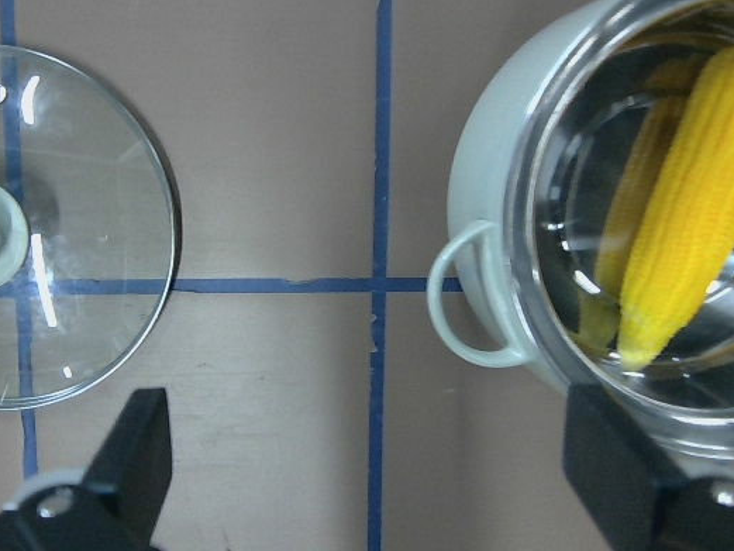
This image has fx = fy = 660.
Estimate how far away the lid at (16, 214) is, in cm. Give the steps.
True size ≈ 23.6 cm
Opposite edges: (16, 48), (16, 407)
Size in pixels = 407 - 48 = 359 px
Distance = focal length * true size / size in pixels = 660 * 23.6 / 359 = 43.4 cm
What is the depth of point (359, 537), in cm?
45.5
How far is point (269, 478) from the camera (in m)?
0.450
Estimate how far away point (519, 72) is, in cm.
31.4
